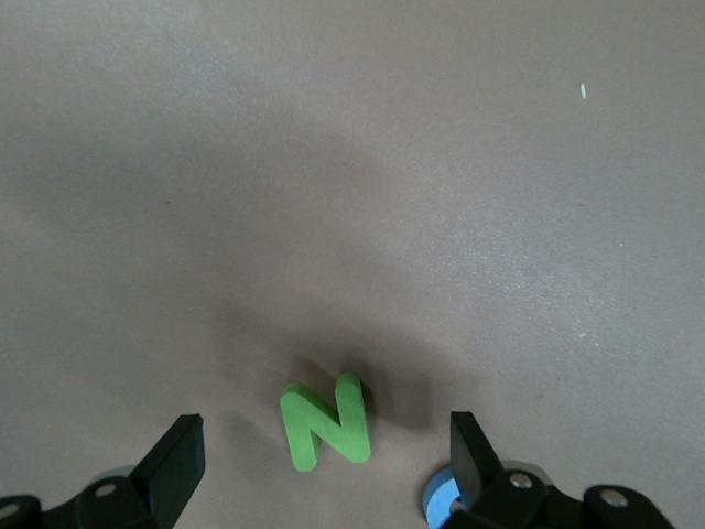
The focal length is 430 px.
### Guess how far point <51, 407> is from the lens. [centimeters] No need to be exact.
It's roughly 16 centimeters from the lens.

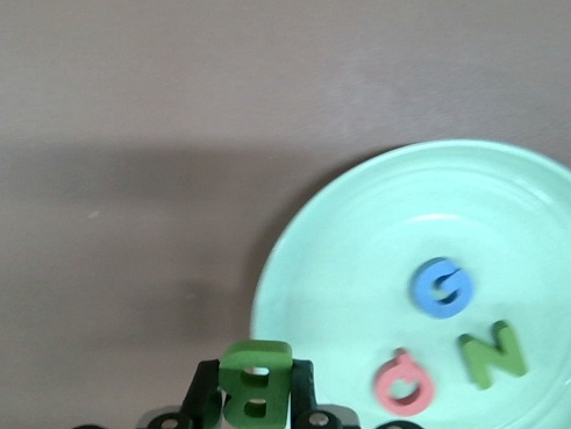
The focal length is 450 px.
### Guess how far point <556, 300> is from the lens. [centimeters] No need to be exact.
It's roughly 24 centimeters from the lens.

